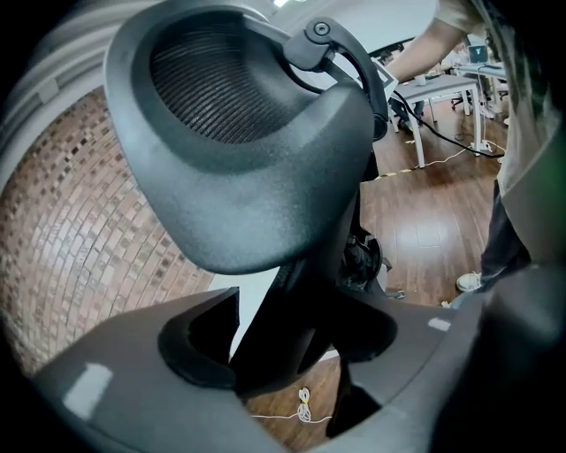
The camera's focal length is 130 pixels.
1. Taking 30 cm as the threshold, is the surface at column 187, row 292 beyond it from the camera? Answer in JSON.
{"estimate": true}
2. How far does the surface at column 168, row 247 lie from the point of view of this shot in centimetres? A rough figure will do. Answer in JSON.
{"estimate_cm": 59}
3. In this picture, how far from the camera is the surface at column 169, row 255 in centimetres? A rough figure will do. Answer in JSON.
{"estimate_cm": 59}
